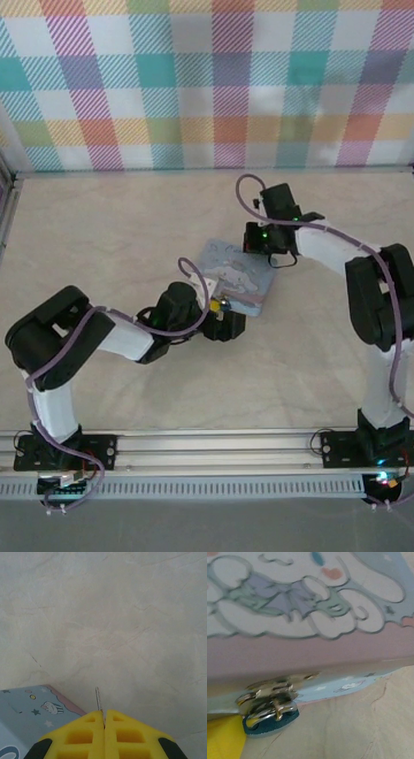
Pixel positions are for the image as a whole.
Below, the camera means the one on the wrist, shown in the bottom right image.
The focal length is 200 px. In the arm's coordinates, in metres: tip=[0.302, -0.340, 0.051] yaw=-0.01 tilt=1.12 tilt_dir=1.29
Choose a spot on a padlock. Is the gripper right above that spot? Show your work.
Padlock: at (270, 714)
Spot straight below the gripper: (306, 737)
Gap right in the image ≈ -0.030 m
Gap up in the image ≈ 0.001 m
Image right, in the arm's axes = (cos(yaw), sin(yaw)) = (cos(-0.01), sin(-0.01)) = (1.000, -0.010)
Image up, in the arm's axes = (-sin(yaw), cos(yaw)) = (0.010, 1.000)
Move = gap right × image right + gap up × image up = -0.030 × (1.000, -0.010) + 0.001 × (0.010, 1.000) = (-0.030, 0.001) m
New position = tip + move = (0.302, -0.340) + (-0.030, 0.001) = (0.272, -0.339) m
Length of the move = √((-0.030)² + 0.001²) = 0.030 m
Lined up (within 0.02 m)? 0.030 ≥ 0.02, so no
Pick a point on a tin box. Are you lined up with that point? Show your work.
Tin box: at (322, 651)
Spot straight below the gripper: (306, 737)
Gap right in the image ≈ -0.026 m (measured in the arm's xy plane; from this camera angle, the point appears right of the landing spot)
Gap up in the image ≈ 0.009 m
Image right, in the arm's axes = (cos(yaw), sin(yaw)) = (cos(-0.01), sin(-0.01)) = (1.000, -0.010)
Image up, in the arm's axes = (-sin(yaw), cos(yaw)) = (0.010, 1.000)
Move = gap right × image right + gap up × image up = -0.026 × (1.000, -0.010) + 0.009 × (0.010, 1.000) = (-0.026, 0.009) m
New position = tip + move = (0.302, -0.340) + (-0.026, 0.009) = (0.276, -0.331) m
Length of the move = √((-0.026)² + 0.009²) = 0.028 m
Lined up (within 0.02 m)? 0.028 ≥ 0.02, so no
